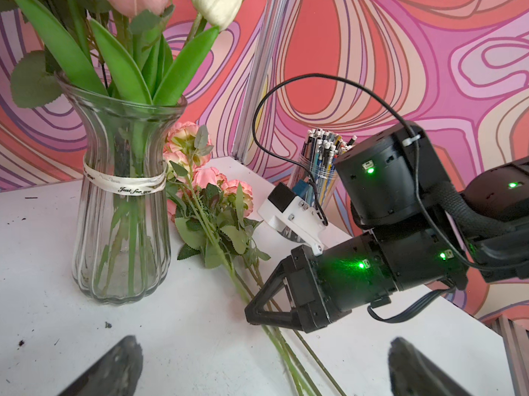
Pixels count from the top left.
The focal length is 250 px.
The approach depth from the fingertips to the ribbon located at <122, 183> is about 145 mm.
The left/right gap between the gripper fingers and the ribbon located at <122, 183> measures 121 mm left.
